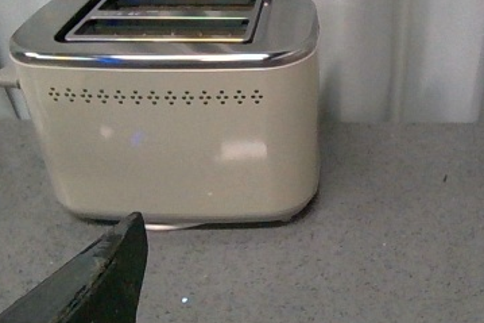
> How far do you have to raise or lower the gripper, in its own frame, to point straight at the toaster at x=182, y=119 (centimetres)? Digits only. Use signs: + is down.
15.4
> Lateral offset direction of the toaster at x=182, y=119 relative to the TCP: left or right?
left
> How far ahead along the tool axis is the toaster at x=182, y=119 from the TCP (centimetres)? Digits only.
29.0
